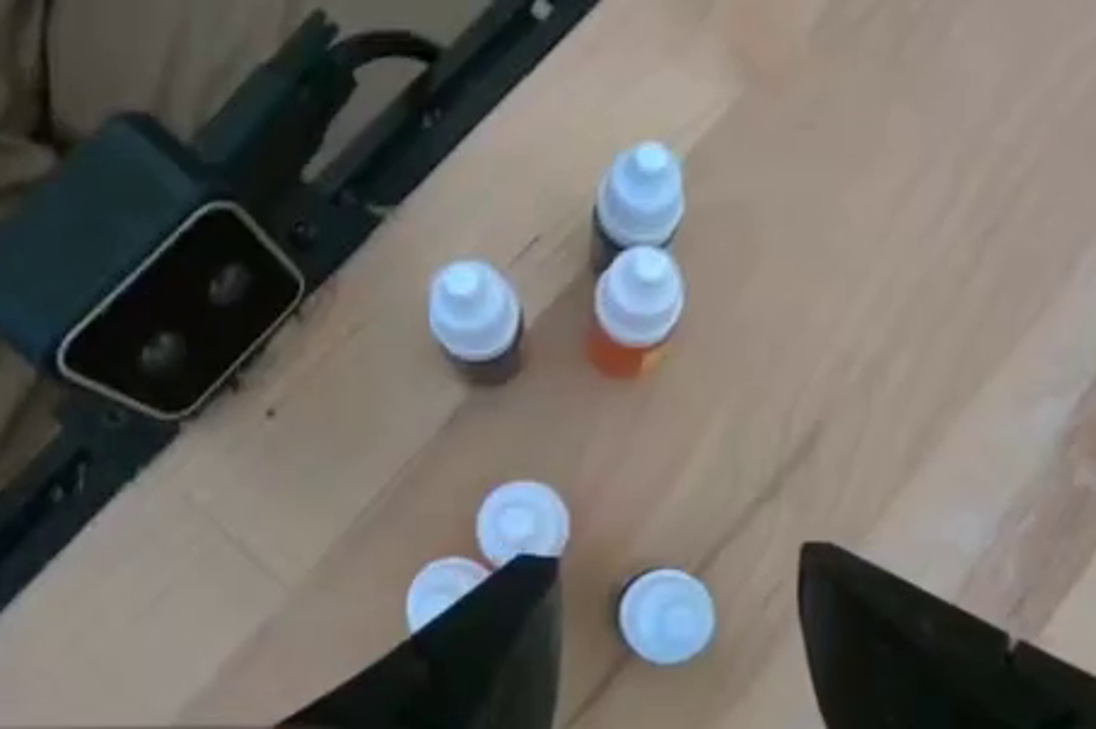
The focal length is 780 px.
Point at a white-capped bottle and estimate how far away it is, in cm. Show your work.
Location: (638, 213)
Edges: (597, 204), (684, 209)
Size in the image = sqrt((684 - 597)**2 + (209 - 204)**2) = 87 px
Actual size ~ 1.8 cm
Depth = focal length * actual size / size in the image = 780 * 1.8 / 87 = 16.1 cm
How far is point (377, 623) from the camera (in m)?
0.17
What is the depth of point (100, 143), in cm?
13.4
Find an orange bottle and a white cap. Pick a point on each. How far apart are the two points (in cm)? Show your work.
Orange bottle: at (638, 300), depth ~ 14.8 cm
White cap: at (665, 604), depth ~ 13.9 cm
Difference in the image plane ~ 5.6 cm
Depth difference = 14.8 - 13.9 = 0.9 cm
Total distance = sqrt(difference in the image plane**2 + depth difference**2) = sqrt(5.6**2 + 0.9**2) = 5.7 cm
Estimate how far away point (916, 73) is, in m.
0.20
